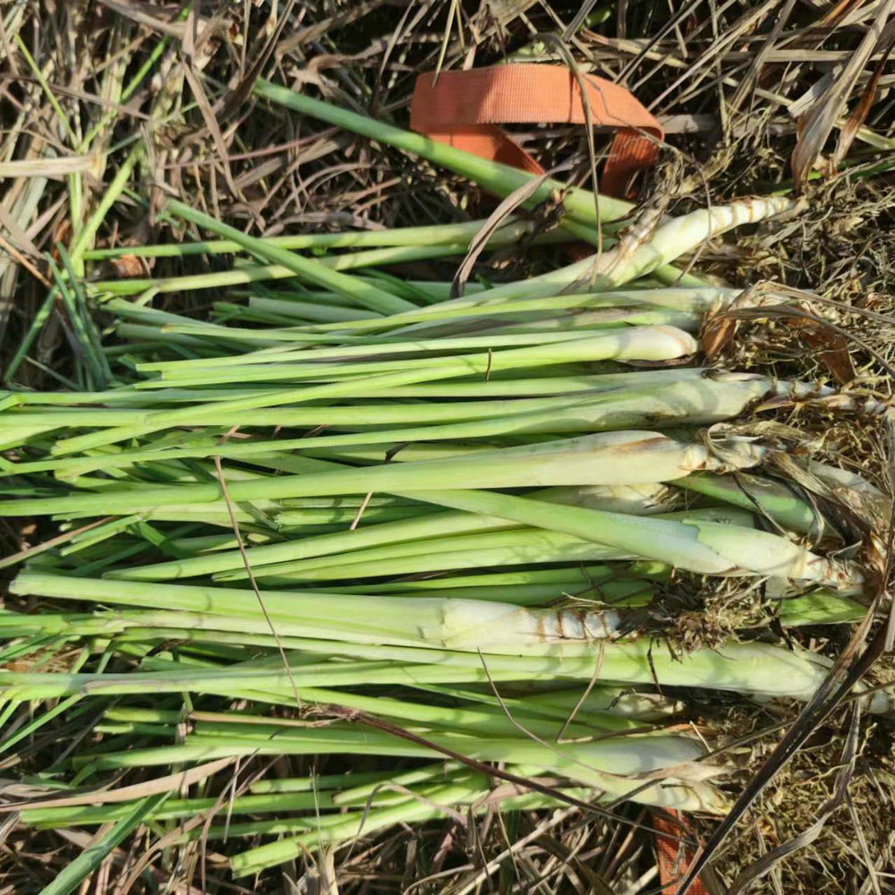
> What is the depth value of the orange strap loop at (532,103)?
Approx. 53.1 centimeters
